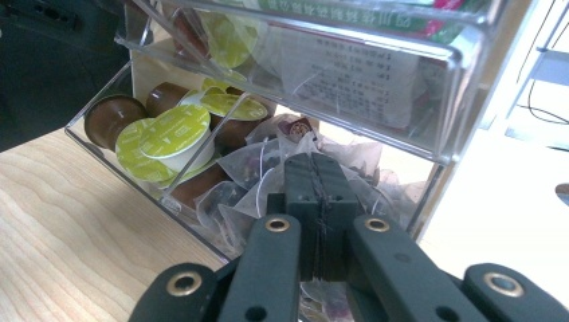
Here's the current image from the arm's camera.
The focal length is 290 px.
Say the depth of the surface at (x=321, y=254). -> 8.0 centimetres
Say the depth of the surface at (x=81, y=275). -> 21.9 centimetres
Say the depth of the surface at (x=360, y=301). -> 6.6 centimetres
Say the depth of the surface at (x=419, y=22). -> 8.6 centimetres
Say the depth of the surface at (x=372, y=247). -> 6.2 centimetres
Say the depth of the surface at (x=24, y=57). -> 89.7 centimetres
